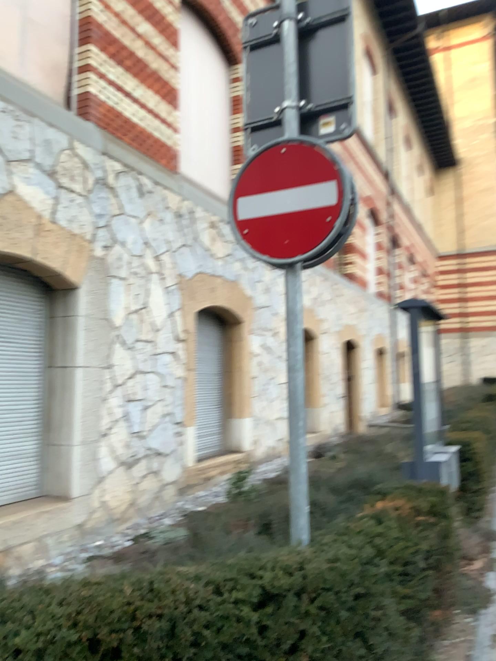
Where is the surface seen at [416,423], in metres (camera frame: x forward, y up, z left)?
(4.00, -0.73, -1.24)

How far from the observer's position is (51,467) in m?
4.68

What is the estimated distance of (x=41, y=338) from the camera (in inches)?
188

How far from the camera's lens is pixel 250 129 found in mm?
2697

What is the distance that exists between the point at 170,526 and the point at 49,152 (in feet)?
10.6

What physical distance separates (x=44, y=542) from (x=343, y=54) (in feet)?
12.9

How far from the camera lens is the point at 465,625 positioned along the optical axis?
3230 millimetres

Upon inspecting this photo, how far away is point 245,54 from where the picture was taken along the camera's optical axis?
9.08ft

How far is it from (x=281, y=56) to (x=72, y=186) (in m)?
2.79

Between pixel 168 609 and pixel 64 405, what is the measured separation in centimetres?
335

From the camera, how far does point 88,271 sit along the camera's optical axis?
4.81 meters

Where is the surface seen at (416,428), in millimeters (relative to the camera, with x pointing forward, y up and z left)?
(4008, -773, -1240)

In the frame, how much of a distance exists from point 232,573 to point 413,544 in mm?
1169

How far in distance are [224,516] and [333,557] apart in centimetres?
242

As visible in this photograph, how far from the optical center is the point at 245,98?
2756 mm

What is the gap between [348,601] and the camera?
199 centimetres

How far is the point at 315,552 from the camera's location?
6.96ft

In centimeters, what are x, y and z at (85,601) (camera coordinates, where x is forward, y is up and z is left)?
(162, -82, 48)
